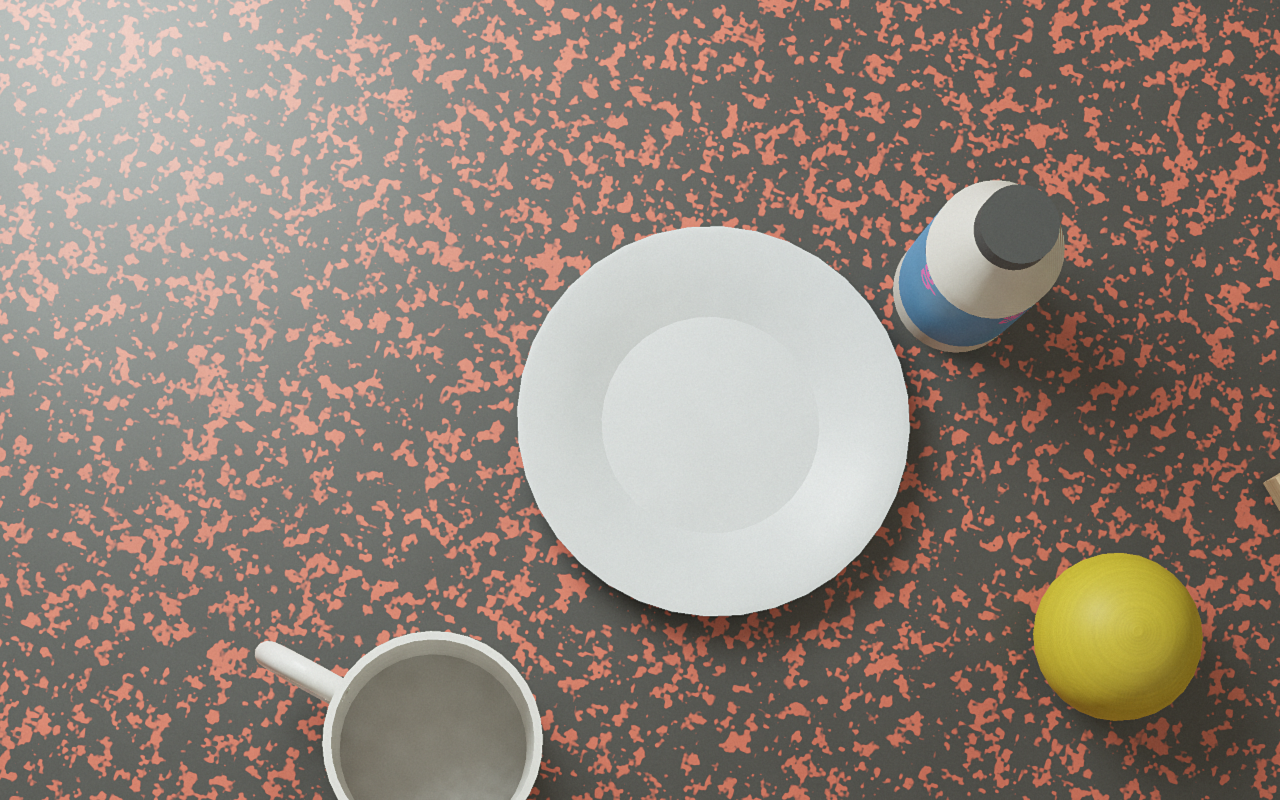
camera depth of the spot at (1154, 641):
109 cm
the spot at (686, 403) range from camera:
115 cm
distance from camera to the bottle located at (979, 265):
106 cm
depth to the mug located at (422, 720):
113 cm
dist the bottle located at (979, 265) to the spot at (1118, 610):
15 cm
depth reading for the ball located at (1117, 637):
109 cm
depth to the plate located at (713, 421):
115 cm
